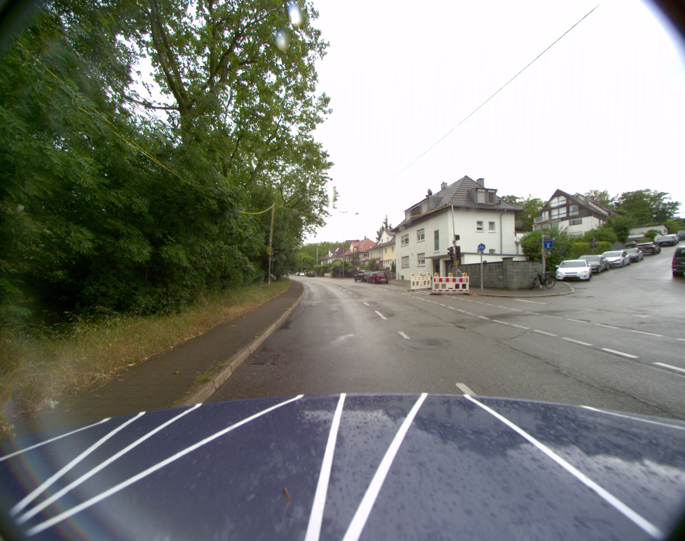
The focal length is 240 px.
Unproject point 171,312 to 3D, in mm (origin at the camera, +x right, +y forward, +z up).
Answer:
(-5080, 7111, -1150)

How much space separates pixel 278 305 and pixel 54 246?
7.99 meters

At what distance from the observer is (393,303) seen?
12.0 meters

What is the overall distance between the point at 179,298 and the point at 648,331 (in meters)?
12.4

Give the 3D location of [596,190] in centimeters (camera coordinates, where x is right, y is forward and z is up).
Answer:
(8193, 7790, 2688)

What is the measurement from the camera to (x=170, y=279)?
6.96 meters

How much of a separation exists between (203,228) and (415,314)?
7.38 meters

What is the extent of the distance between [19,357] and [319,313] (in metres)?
7.21

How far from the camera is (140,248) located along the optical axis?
202 inches

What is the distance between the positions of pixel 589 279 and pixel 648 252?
26632 mm

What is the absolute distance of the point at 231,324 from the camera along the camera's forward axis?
733cm

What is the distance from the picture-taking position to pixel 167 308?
23.8 feet

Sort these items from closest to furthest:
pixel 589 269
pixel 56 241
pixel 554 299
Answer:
pixel 56 241
pixel 554 299
pixel 589 269

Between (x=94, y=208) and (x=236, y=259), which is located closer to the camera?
(x=94, y=208)

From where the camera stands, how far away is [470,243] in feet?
79.6

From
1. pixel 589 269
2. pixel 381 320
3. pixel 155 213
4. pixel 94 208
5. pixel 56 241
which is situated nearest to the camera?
pixel 56 241

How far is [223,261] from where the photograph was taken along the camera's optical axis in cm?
1082

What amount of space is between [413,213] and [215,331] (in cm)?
2914

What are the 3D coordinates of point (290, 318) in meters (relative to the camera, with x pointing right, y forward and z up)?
(-1.97, 8.91, -1.69)

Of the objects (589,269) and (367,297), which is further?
(589,269)

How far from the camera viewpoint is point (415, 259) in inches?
1198

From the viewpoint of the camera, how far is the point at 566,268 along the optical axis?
17.9m

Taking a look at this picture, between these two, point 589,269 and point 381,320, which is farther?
point 589,269
